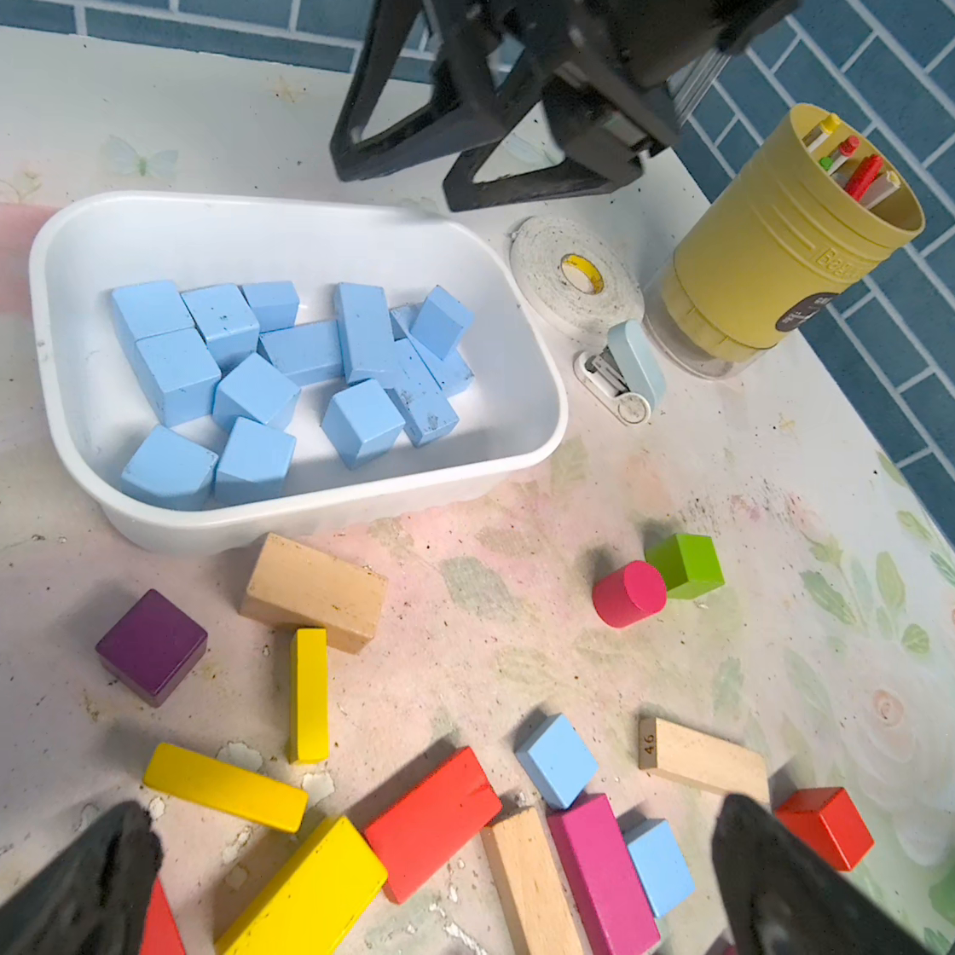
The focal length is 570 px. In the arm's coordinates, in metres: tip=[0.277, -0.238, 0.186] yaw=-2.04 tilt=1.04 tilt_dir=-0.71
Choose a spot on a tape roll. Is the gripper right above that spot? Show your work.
Tape roll: pixel (575, 274)
Spot straight below the gripper: (280, 823)
Error right in the picture ≈ 0.194 m
Error up in the picture ≈ 0.371 m
Picture right, in the arm's axes = (cos(yaw), sin(yaw)) = (cos(-2.04), sin(-2.04)) = (-0.452, -0.892)
Picture up, in the arm's axes = (-sin(yaw), cos(yaw)) = (0.892, -0.452)
Move = error right × picture right + error up × picture up = 0.194 × (-0.452, -0.892) + 0.371 × (0.892, -0.452) = (0.243, -0.341) m
Goal = tip + move = (0.277, -0.238) + (0.243, -0.341) = (0.520, -0.579) m
Length of the move = √(0.243² + (-0.341)²) = 0.419 m
Lined up (within 0.02 m)? 0.419 ≥ 0.02, so no
